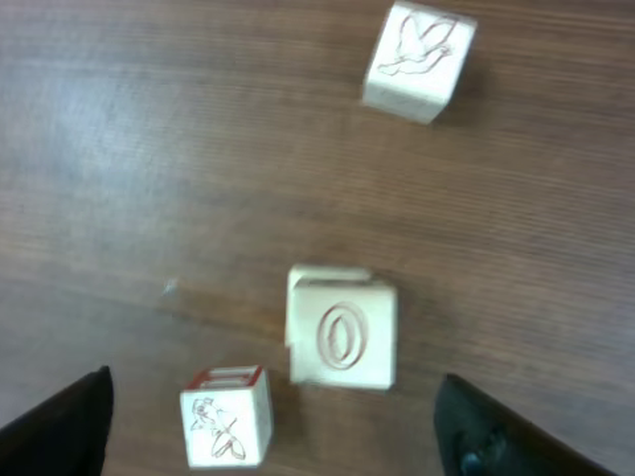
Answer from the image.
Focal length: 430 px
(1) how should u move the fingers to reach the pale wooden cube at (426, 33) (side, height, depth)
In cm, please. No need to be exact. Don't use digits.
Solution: right five centimetres, then up seven centimetres, then forward ten centimetres
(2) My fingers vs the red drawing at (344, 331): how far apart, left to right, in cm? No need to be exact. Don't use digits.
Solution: right two centimetres
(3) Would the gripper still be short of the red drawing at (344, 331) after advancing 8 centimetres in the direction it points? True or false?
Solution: false
